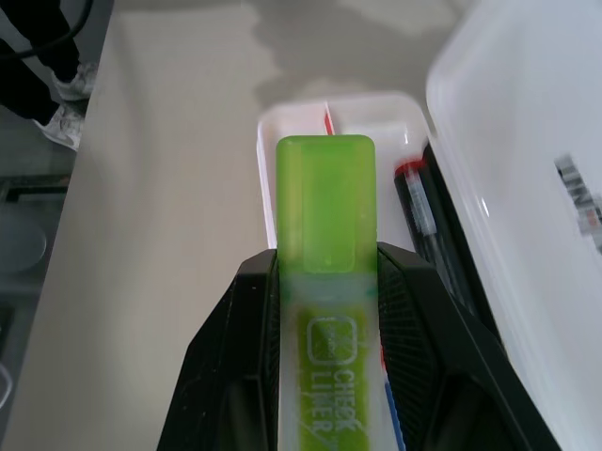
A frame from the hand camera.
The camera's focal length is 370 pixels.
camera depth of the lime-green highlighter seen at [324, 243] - 9 cm
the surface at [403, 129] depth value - 21 cm
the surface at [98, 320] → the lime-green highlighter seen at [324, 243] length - 13 cm
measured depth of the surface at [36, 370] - 17 cm
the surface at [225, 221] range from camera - 19 cm
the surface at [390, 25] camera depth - 24 cm
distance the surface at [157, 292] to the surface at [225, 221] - 5 cm
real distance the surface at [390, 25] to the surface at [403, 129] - 8 cm
